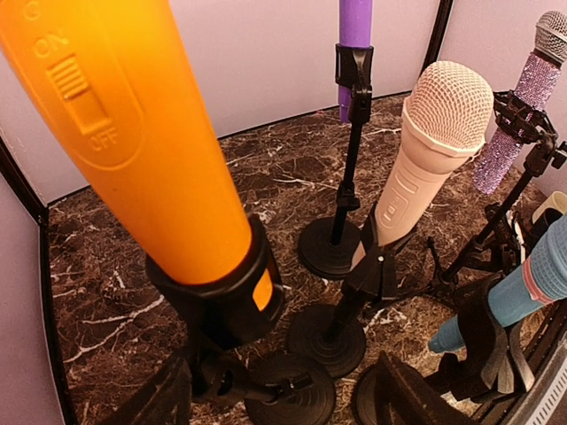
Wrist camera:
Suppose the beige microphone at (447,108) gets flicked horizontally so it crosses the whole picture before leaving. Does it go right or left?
left
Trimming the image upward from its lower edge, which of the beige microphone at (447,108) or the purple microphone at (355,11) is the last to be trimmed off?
the purple microphone
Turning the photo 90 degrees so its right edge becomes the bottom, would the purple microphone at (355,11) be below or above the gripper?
below
